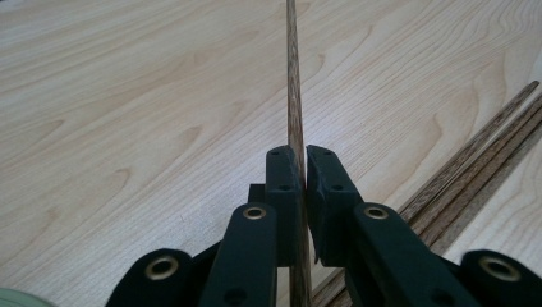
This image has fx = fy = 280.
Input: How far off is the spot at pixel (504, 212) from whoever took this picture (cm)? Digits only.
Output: 15.8
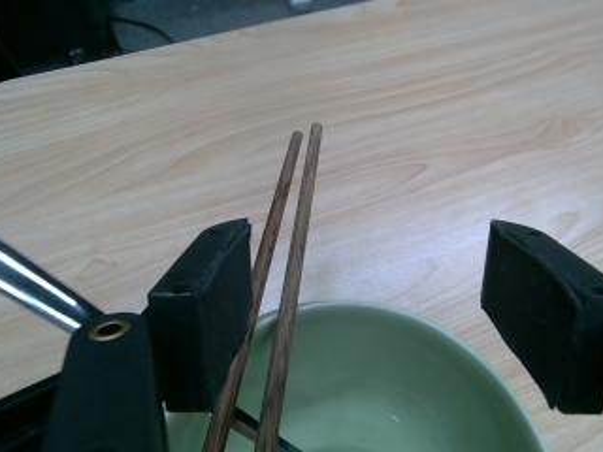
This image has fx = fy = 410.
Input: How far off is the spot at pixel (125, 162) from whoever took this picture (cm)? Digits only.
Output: 26.6
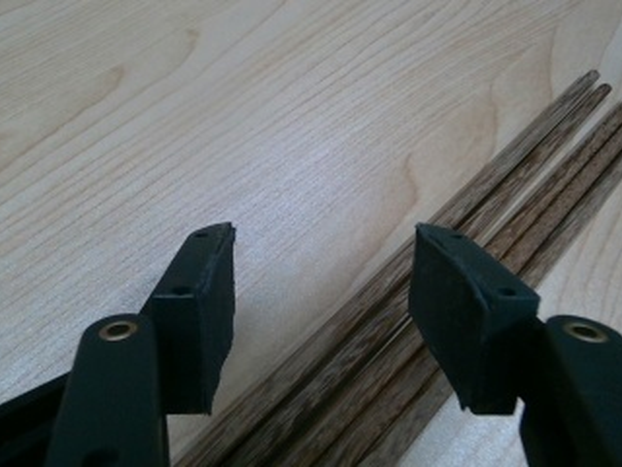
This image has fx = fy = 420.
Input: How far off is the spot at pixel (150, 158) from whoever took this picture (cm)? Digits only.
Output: 13.3
